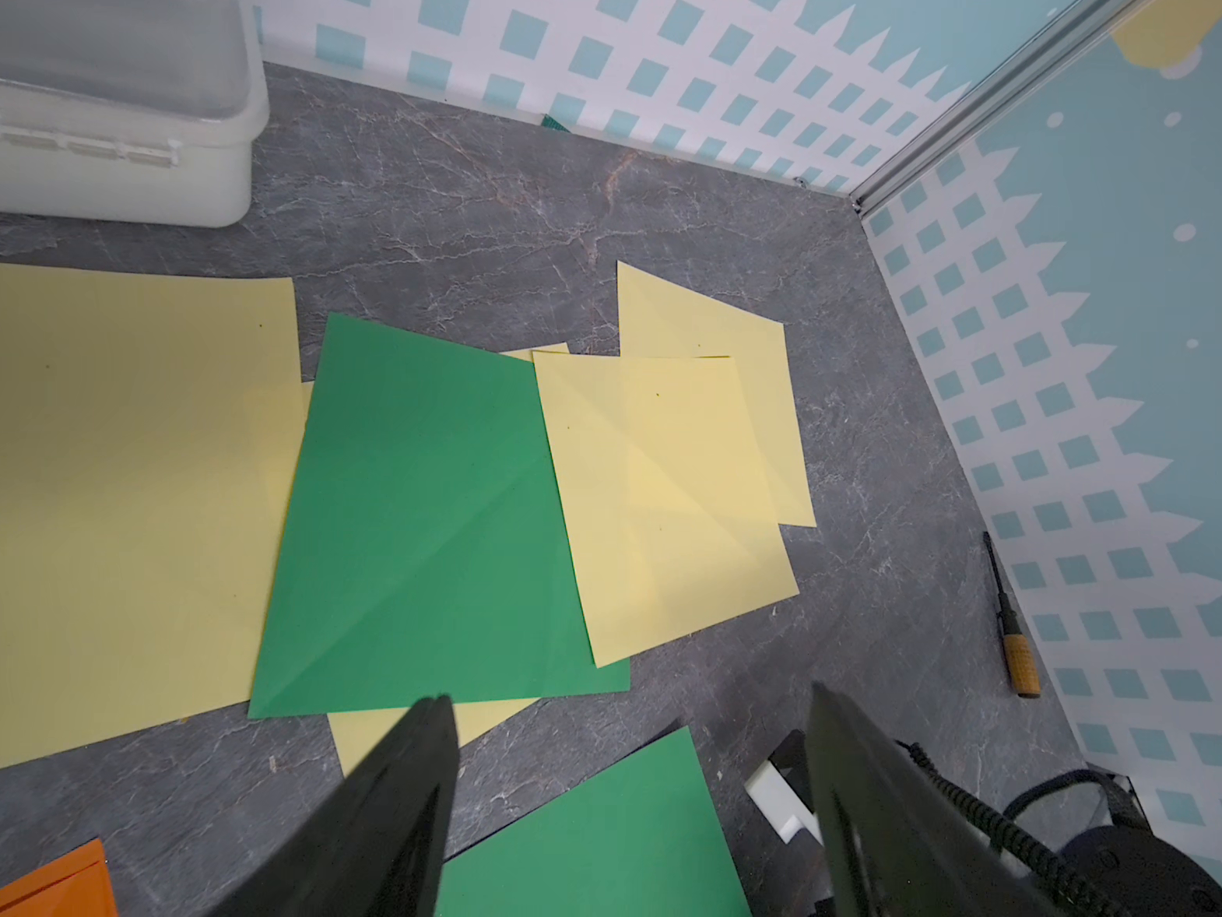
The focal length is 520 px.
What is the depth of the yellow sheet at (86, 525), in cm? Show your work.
Real span ≈ 18.8 cm
Opposite edges: (86, 272), (86, 743)
Apparent span = 743 - 272 = 471 px
Distance = focal length · real span / apparent span = 520 · 18.8 / 471 = 20.8 cm
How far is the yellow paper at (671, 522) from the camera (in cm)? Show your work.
Real span ≈ 18.8 cm
Opposite edges: (633, 358), (697, 629)
Apparent span = √((697 - 633)² + (629 - 358)²) = 278 px
Distance = focal length · real span / apparent span = 520 · 18.8 / 278 = 35.2 cm
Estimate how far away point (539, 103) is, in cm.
45.2
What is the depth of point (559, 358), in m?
0.361
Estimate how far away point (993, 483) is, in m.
0.662
